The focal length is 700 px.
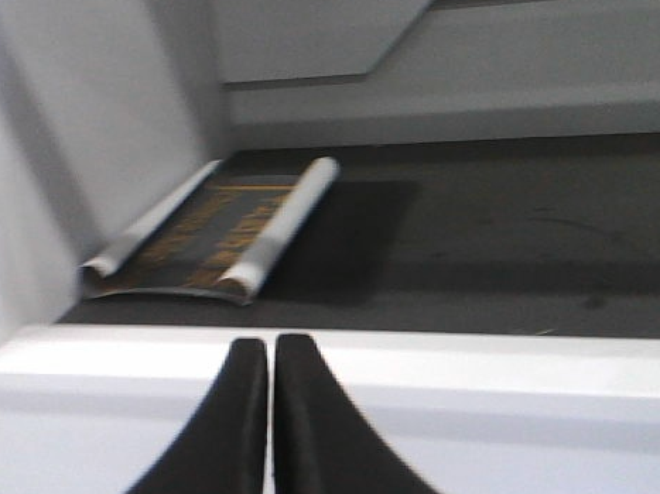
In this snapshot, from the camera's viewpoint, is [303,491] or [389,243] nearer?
[303,491]

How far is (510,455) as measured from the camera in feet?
1.634

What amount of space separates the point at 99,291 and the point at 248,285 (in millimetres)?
155

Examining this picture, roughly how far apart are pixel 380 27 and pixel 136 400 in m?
0.782

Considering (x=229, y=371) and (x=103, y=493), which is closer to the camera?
(x=229, y=371)

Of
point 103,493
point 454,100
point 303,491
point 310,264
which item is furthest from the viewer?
point 454,100

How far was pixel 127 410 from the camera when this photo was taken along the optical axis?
1.736ft

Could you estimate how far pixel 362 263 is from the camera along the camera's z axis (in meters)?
0.720

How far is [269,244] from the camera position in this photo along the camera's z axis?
0.698 m

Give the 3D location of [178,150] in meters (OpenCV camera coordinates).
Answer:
(-0.212, -0.135, 0.950)

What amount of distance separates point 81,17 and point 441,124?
662mm

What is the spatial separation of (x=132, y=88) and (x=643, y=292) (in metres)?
0.580

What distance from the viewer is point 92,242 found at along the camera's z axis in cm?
70.1

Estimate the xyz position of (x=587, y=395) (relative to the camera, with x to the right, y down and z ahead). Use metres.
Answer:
(0.163, 0.095, 0.467)

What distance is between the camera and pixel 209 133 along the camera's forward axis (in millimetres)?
1089

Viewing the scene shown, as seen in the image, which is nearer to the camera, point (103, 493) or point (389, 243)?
point (103, 493)

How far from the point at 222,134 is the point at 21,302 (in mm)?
634

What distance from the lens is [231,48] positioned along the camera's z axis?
1.143 m

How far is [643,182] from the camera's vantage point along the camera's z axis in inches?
35.81

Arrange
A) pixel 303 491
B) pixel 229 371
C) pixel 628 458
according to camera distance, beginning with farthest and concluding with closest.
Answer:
pixel 628 458 → pixel 229 371 → pixel 303 491

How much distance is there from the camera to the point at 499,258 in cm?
71.2

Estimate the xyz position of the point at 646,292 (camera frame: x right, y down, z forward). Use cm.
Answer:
(26.9, 3.8, 62.6)

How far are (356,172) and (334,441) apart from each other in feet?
3.164
